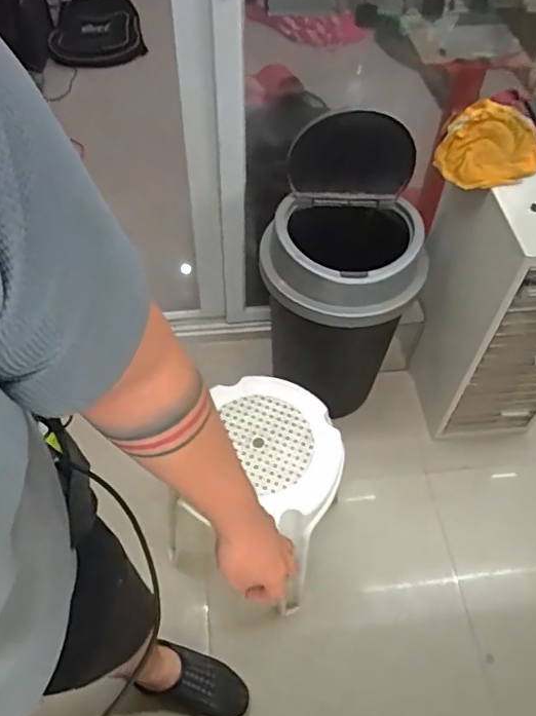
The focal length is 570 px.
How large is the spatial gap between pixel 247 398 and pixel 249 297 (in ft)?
1.87

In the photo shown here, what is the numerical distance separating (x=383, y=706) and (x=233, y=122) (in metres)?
1.32

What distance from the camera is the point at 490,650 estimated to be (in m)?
1.30

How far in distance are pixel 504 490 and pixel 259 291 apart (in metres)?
0.85

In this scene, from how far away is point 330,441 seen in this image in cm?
110.7

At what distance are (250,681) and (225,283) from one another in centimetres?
101.6

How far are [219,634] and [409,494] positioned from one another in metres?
0.60

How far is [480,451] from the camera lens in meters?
1.55

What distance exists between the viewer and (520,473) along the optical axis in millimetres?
1524

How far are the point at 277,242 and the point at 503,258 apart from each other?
497mm

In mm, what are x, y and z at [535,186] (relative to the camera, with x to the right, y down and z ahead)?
(536, -343, 1152)

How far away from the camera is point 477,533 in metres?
1.45

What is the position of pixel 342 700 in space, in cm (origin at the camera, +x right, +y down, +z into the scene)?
(16.6, 75.9, 126.4)

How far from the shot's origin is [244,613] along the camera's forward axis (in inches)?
53.83

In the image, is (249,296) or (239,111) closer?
(239,111)

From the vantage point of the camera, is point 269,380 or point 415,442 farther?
point 415,442

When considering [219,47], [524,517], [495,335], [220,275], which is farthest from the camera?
[220,275]

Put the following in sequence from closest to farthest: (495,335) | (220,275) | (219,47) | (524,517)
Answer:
(219,47), (495,335), (524,517), (220,275)

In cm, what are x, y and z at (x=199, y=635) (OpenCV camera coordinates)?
(-15.5, 63.2, 129.9)

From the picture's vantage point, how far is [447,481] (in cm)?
152.7

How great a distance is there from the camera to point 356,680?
1.29m

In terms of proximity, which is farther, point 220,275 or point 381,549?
point 220,275

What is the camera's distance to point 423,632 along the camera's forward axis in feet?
4.40
